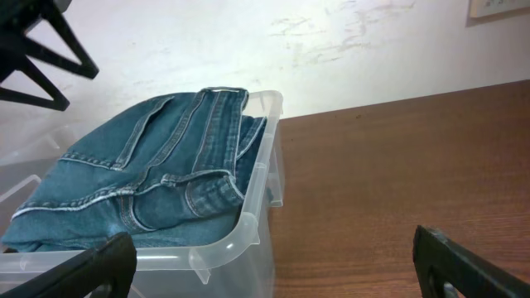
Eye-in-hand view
does the gripper need to shift right to line up with the container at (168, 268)
A: No
B: Yes
Answer:
A: No
Depth reading at the container?
A: 0.152 m
B: 0.094 m
Answer:
A: 0.152 m
Exercise: find the lateral displacement from the fingertips to the denim.
A: 0.105 m right
B: 0.105 m left
Answer:
B: 0.105 m left
How far must you still advance to be level with the denim?
A: 0.079 m
B: 0.137 m
Answer:
B: 0.137 m
